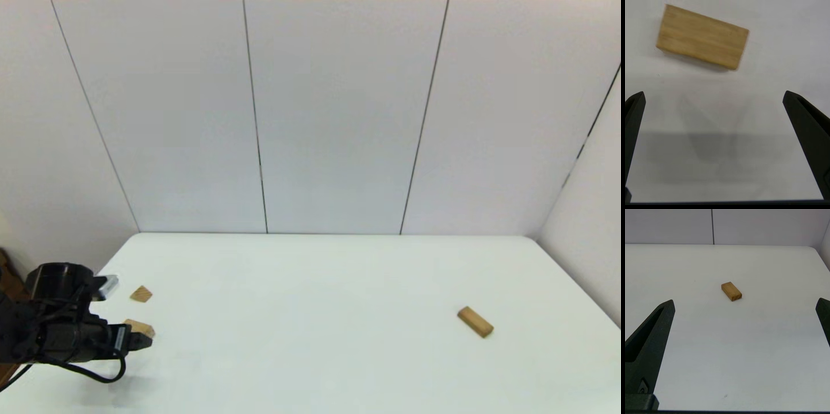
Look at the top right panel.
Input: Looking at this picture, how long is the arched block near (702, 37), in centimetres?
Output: roughly 5.9 cm
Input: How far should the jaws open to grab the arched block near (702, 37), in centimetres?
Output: roughly 2.9 cm
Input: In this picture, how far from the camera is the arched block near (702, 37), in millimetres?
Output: roughly 125 mm
